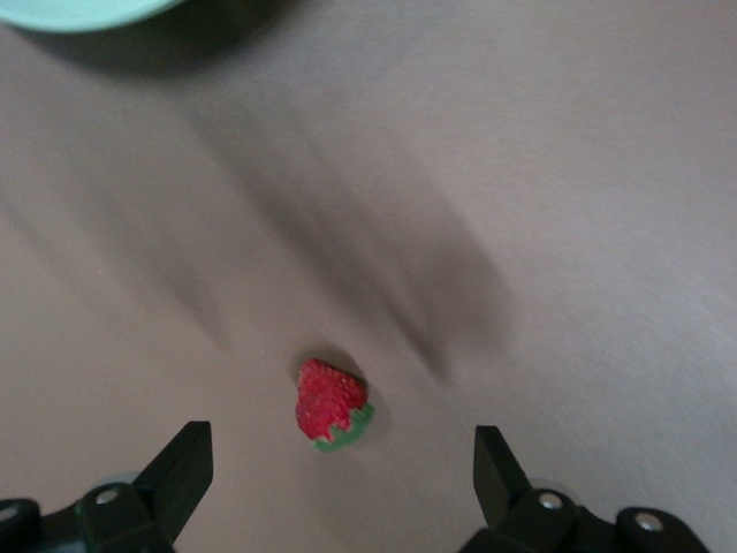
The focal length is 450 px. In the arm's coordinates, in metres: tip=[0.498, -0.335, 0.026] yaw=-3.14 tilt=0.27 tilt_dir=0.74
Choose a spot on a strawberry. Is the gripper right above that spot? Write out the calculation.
Strawberry: pixel (334, 411)
Spot straight below the gripper: (353, 427)
Error right in the image ≈ -0.007 m
Error up in the image ≈ 0.007 m
Image right, in the arm's axes = (cos(yaw), sin(yaw)) = (cos(-3.14), sin(-3.14)) = (-1.000, -0.002)
Image up, in the arm's axes = (-sin(yaw), cos(yaw)) = (0.002, -1.000)
Move = error right × image right + error up × image up = -0.007 × (-1.000, -0.002) + 0.007 × (0.002, -1.000) = (0.007, -0.007) m
New position = tip + move = (0.498, -0.335) + (0.007, -0.007) = (0.505, -0.342) m
Distance to move = √(0.007² + (-0.007)²) = 0.010 m
Lined up (within 0.02 m)? 0.010 < 0.02, so yes
